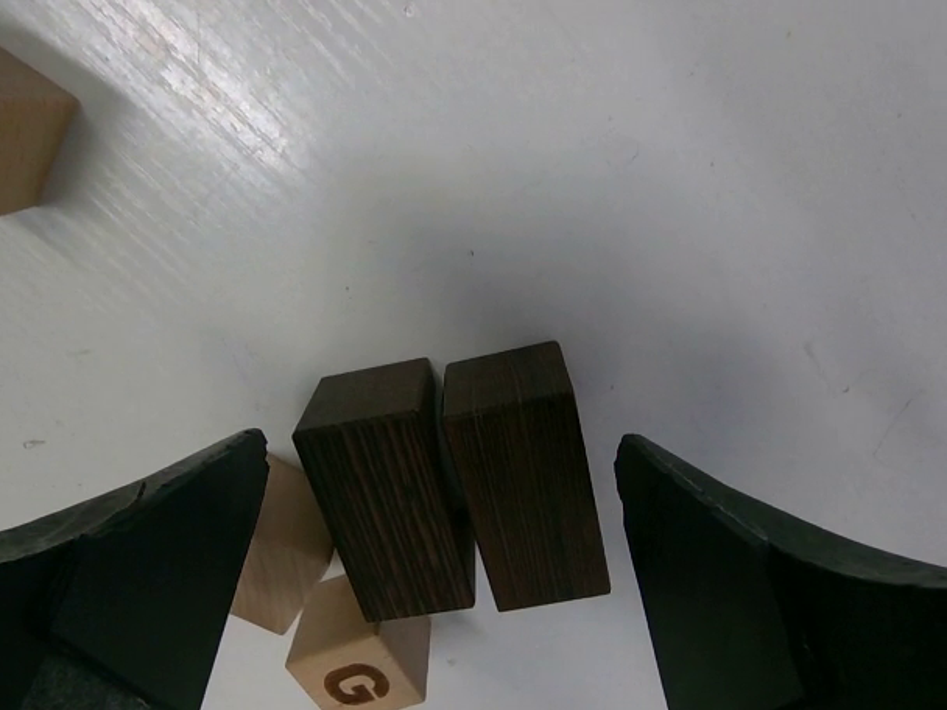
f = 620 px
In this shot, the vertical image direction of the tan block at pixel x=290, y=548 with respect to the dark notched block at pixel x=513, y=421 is down.
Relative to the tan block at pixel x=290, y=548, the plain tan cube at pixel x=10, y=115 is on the left in the image.
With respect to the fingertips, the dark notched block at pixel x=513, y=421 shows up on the right side of the frame.
